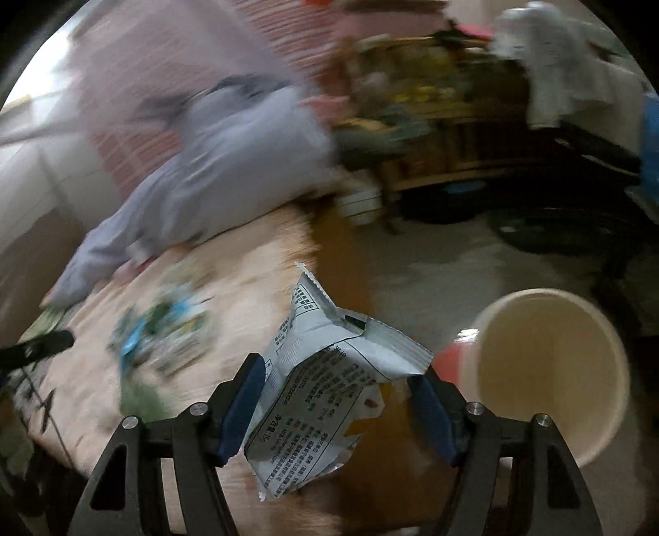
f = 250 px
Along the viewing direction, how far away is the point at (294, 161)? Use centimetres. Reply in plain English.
Looking through the camera, the point at (294, 161) is about 36.1 centimetres away.
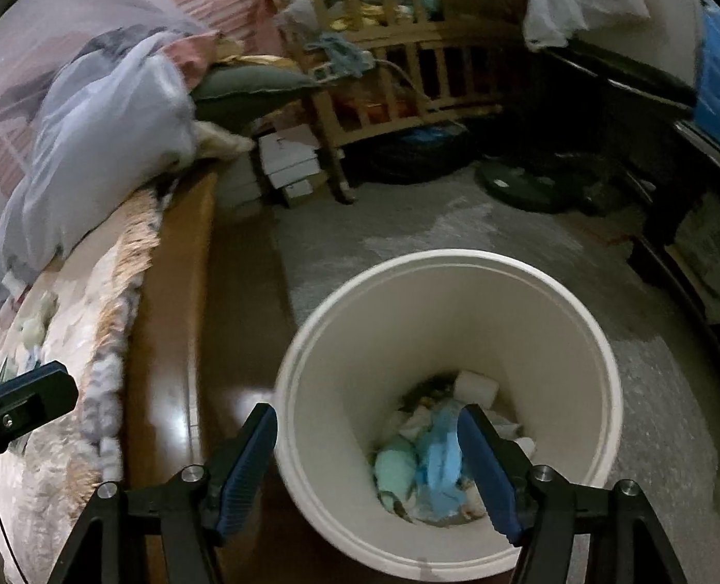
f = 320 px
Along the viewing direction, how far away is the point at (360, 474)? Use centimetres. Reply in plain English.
Looking through the camera, the point at (360, 474) is about 31.4 centimetres away.
